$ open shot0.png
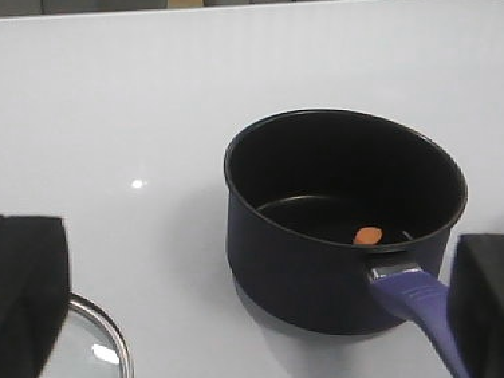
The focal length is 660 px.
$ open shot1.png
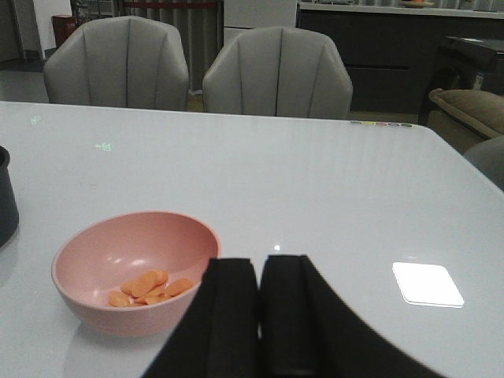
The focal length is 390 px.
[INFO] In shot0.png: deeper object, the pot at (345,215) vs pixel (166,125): Pixel (166,125).
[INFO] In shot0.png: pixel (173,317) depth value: 46.4 centimetres.
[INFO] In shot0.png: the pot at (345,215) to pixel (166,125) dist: 21.6 centimetres.
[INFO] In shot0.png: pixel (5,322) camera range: 8.2 centimetres.
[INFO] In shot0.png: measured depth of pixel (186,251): 51.5 centimetres.
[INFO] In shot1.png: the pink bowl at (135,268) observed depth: 38.0 centimetres.
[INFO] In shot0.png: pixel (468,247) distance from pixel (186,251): 42.4 centimetres.
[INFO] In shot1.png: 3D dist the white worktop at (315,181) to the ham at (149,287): 32.7 centimetres.
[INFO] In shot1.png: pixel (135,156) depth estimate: 66.1 centimetres.
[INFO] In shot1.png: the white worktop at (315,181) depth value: 60.0 centimetres.
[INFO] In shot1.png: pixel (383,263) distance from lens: 42.3 centimetres.
